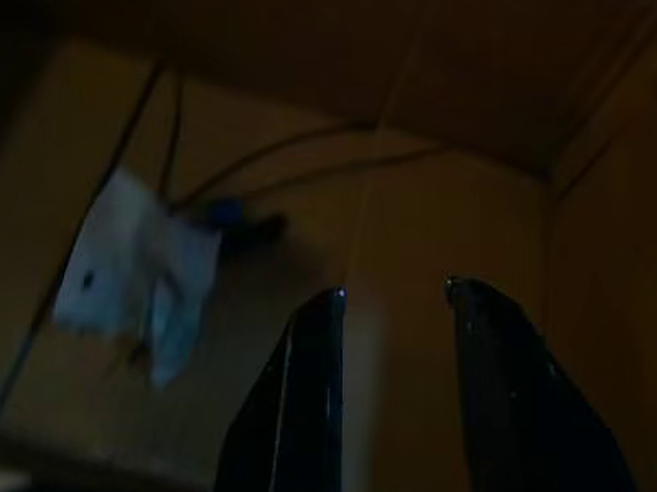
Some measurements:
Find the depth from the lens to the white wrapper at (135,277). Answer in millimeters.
389 mm
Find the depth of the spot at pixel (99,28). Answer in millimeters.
464 mm
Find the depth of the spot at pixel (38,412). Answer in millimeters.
366 mm
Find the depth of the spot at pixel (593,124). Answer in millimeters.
425 mm
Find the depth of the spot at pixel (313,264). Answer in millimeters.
430 mm
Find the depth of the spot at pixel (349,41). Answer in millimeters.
427 mm
